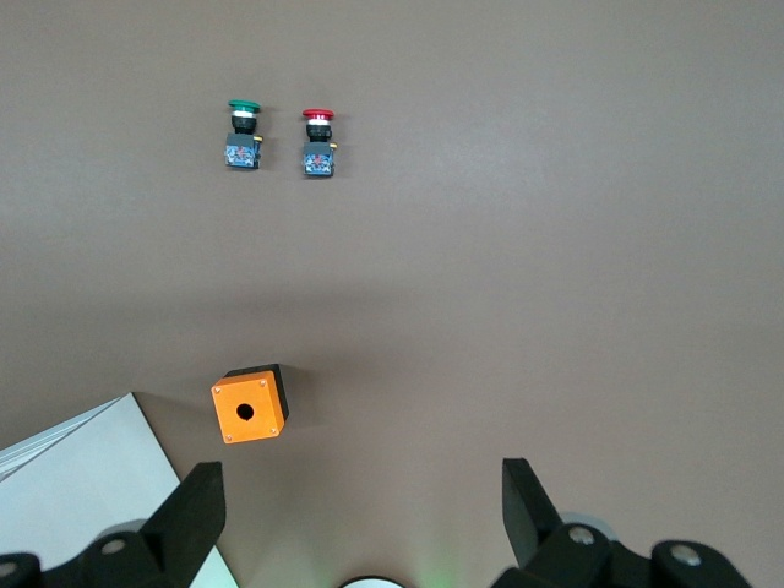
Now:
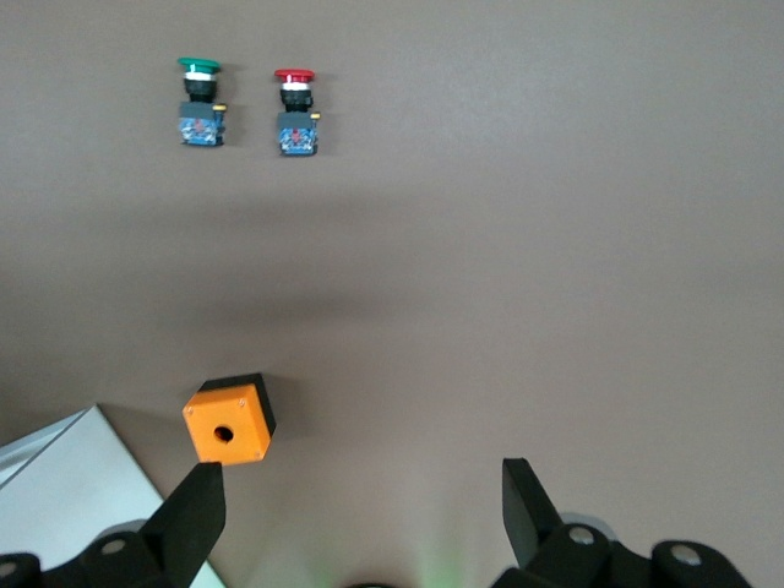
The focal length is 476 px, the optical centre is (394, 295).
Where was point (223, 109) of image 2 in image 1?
[260, 140]
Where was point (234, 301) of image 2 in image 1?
[259, 299]
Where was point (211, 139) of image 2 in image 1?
[250, 162]
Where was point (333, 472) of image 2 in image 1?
[338, 460]
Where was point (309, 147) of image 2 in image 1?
[327, 169]
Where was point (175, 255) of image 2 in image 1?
[212, 258]
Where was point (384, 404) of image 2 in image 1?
[384, 395]
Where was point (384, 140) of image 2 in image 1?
[388, 166]
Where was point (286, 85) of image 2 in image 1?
[311, 121]
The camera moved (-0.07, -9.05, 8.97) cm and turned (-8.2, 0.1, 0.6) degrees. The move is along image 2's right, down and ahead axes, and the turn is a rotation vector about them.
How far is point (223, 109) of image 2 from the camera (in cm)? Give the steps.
Match in image 1: (260, 140)
Lens distortion: small
Corrected for the turn = (260, 140) rotated by (8.2, -0.1, -0.6) degrees = (249, 62)
Disparity in y = 62 - 109 = -47 px
Pixels from centre = 62 - 295 = -233 px
Depth = (focal length * move down - pixels from centre * move ahead) / disparity = (476 * (-9.05) - (-233) * 8.97) / (-47) = (-4307.8 - (-2090.01)) / (-47) = -2217.79 / (-47) = 47.2 cm
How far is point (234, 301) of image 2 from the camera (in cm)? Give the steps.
Match in image 1: (259, 299)
Lens distortion: small
Corrected for the turn = (259, 299) rotated by (8.2, -0.1, -0.6) degrees = (257, 232)
Disparity in y = 232 - 301 = -69 px
Pixels from centre = 232 - 295 = -63 px
Depth = (focal length * move down - pixels from centre * move ahead) / disparity = (476 * (-9.05) - (-63) * 8.97) / (-69) = (-4307.8 - (-565.11)) / (-69) = -3742.69 / (-69) = 54.2 cm
